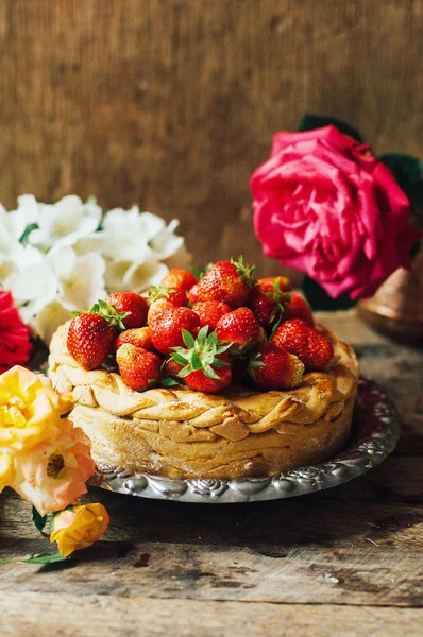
the yellow rose seen at column 54, row 469 distance from lens ... 0.653 m
true distance the yellow rose seen at column 54, row 469 to the strawberry pie seen at column 206, row 377 ... 0.110 m
true distance the golden pie crust seen at column 210, row 419 to the spot at column 23, row 144 ... 0.533 m
depth reading for the golden pie crust seen at column 210, row 419 ... 0.683 m
